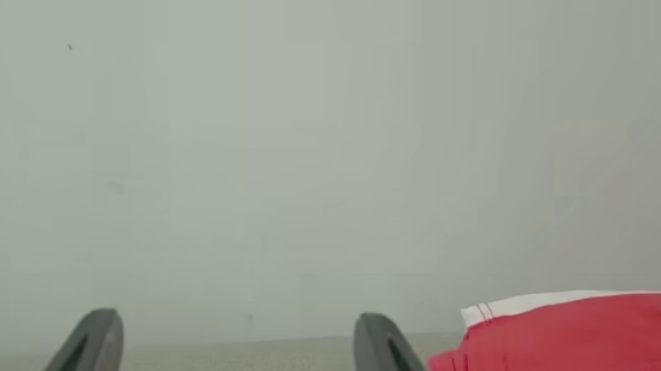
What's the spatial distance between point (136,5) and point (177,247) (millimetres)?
252 mm

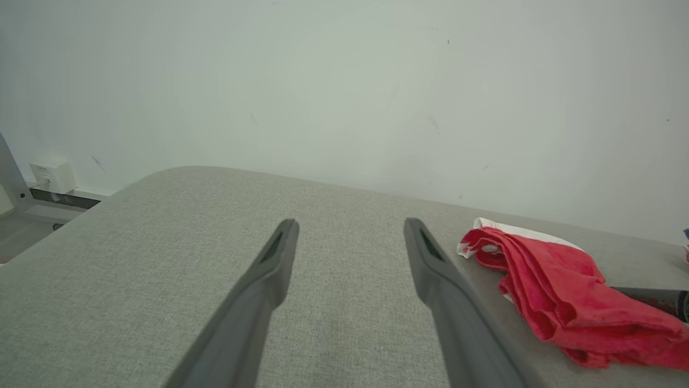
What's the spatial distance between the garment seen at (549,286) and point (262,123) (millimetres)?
548 mm

